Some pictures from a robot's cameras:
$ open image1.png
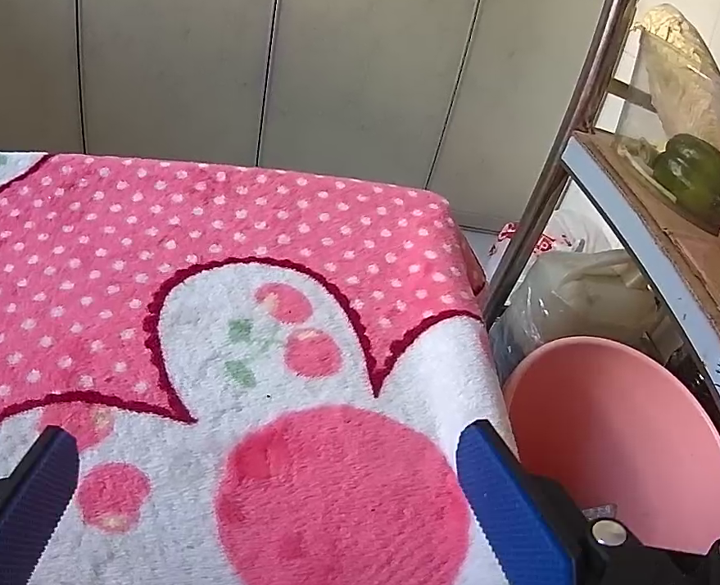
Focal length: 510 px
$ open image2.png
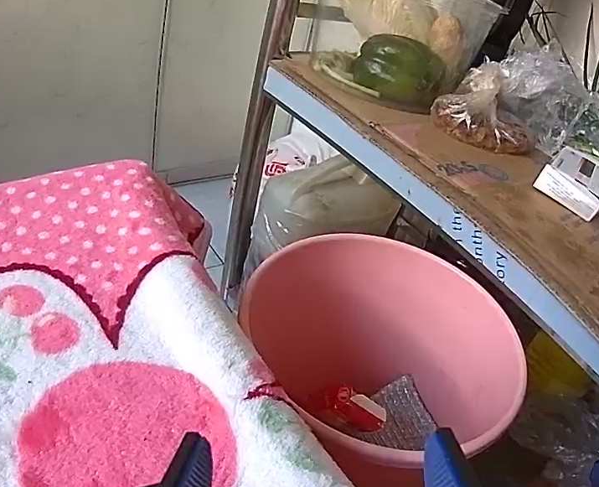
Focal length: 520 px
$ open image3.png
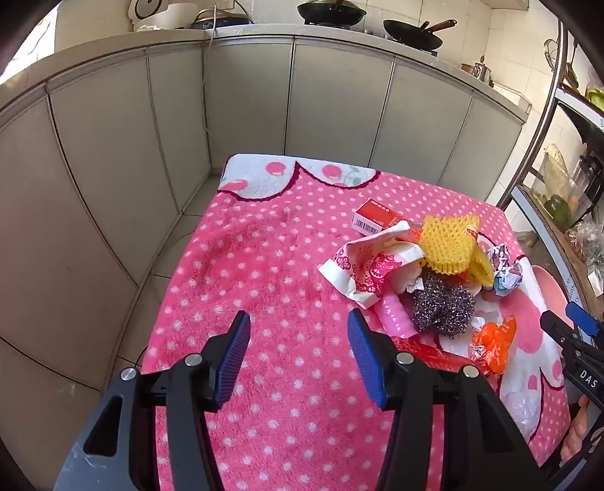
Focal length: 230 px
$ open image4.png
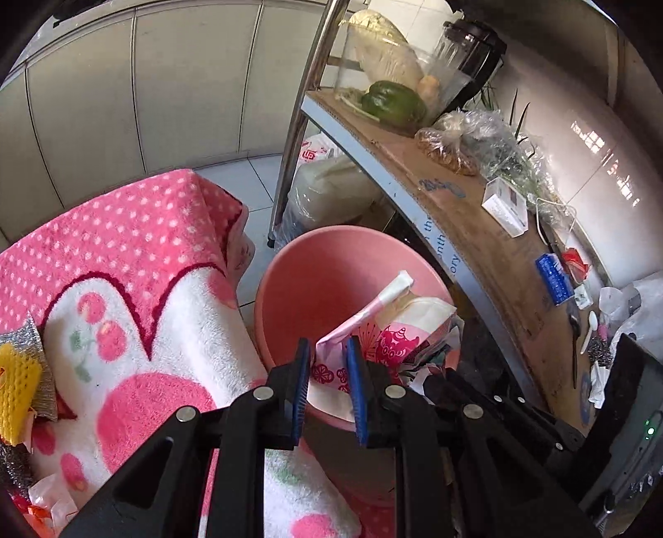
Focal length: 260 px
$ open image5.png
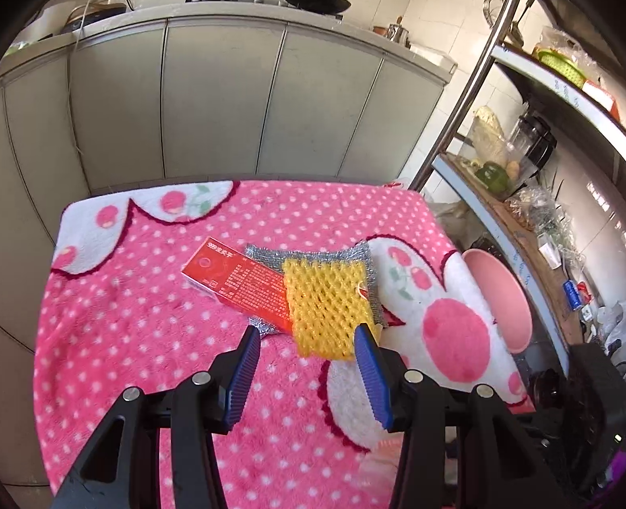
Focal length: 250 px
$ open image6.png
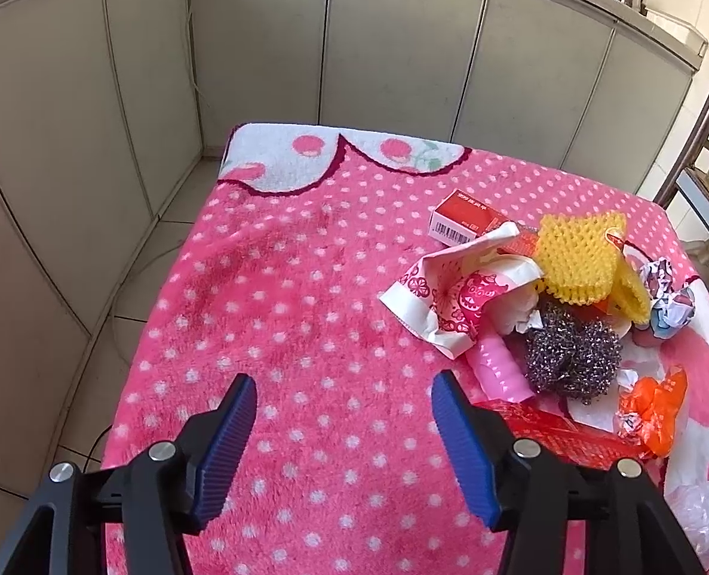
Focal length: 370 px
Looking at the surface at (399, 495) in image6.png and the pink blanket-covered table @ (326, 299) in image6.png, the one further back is the pink blanket-covered table @ (326, 299) in image6.png.
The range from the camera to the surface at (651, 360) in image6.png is 218 mm.
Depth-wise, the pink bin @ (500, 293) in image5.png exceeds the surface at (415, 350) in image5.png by 221 mm.
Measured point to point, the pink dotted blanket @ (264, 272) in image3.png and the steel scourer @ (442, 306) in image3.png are 158 mm apart.
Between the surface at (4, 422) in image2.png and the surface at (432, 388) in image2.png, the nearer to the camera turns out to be the surface at (4, 422) in image2.png.
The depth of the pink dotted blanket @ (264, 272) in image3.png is 213 mm.
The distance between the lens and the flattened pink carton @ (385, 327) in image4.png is 140 mm.
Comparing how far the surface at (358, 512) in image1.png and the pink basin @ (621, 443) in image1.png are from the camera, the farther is the pink basin @ (621, 443) in image1.png.
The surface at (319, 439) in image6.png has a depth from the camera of 168 mm.
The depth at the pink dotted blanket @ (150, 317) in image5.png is 164 mm.
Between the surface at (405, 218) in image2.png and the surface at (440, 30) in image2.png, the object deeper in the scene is the surface at (405, 218) in image2.png.
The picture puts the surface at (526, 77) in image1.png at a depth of 991 mm.
